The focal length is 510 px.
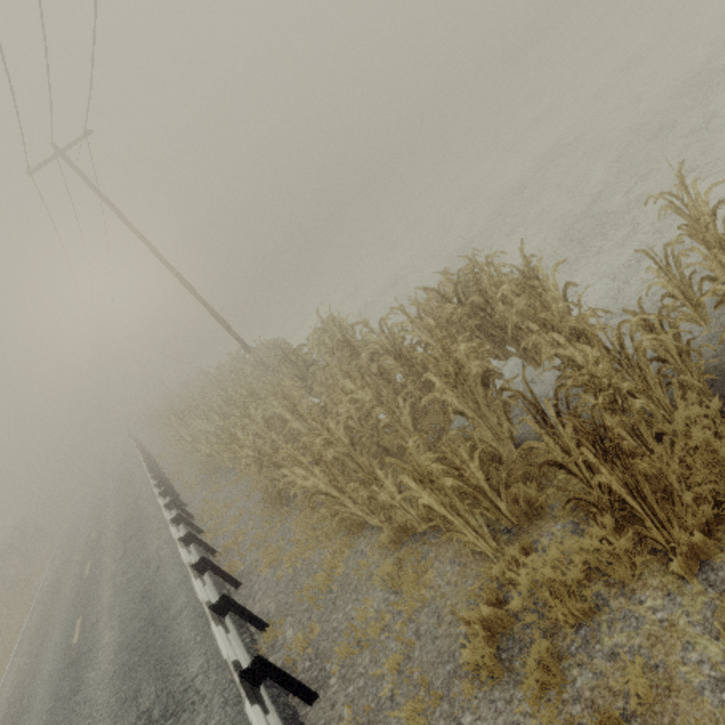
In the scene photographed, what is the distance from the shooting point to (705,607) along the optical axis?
3.59 m

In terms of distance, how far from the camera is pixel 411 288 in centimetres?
1721

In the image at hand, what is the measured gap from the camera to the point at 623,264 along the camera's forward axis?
27.3 ft

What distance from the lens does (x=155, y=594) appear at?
12.1 m

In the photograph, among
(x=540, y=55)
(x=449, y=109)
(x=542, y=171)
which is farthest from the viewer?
(x=449, y=109)

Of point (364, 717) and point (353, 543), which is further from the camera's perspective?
point (353, 543)

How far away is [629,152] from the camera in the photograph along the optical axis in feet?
38.4

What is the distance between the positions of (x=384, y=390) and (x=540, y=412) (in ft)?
15.1

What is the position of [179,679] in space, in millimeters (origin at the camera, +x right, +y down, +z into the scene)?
(-2847, 4964, 8247)

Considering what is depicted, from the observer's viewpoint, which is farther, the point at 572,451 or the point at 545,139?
the point at 545,139

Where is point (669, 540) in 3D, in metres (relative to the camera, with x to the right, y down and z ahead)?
(2.42, 1.39, 3.92)

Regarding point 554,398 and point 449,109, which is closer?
point 554,398

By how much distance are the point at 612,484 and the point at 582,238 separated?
7.85 m

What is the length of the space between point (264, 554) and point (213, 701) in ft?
9.33

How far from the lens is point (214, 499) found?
15.1 metres

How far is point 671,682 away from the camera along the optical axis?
3422mm

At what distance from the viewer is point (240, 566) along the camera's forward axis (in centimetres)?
1006

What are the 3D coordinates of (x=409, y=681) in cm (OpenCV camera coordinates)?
(48, 316, 511)

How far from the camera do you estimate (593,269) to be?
898 centimetres

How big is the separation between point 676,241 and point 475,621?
4.49 metres

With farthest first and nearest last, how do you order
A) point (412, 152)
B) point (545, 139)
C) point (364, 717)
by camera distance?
point (412, 152), point (545, 139), point (364, 717)
